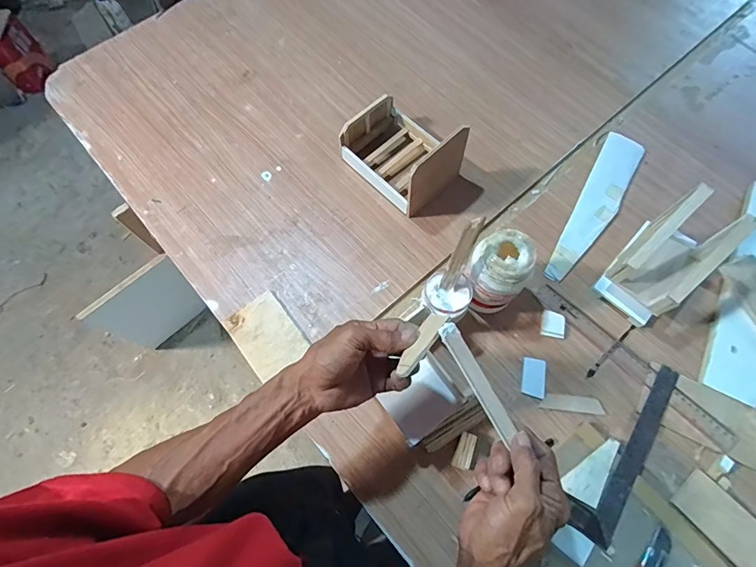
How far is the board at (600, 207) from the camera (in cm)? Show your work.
Edges: (626, 136), (559, 281)
True size ≈ 25.8 cm
Apparent size = √((626 − 559)² + (281 − 136)²) = 160 px
Focal length ≈ 420 px
Distance from the camera = focal length × true size / apparent size = 420 × 25.8 / 160 = 67.7 cm
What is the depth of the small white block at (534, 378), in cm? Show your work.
Edges: (536, 358), (532, 398)
True size ≈ 5.6 cm
Apparent size = √((536 − 532)² + (398 − 358)²) = 40 px
Distance from the camera = focal length × true size / apparent size = 420 × 5.6 / 40 = 58.8 cm
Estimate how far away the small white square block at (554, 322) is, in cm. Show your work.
Edges: (552, 311), (552, 337)
True size ≈ 3.9 cm
Apparent size = 337 − 311 = 26 px
Distance from the camera = focal length × true size / apparent size = 420 × 3.9 / 26 = 63.0 cm
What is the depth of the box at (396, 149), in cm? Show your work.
Edges: (366, 107), (450, 183)
True size ≈ 17.8 cm
Apparent size = √((450 − 366)² + (183 − 107)²) = 113 px
Distance from the camera = focal length × true size / apparent size = 420 × 17.8 / 113 = 66.2 cm
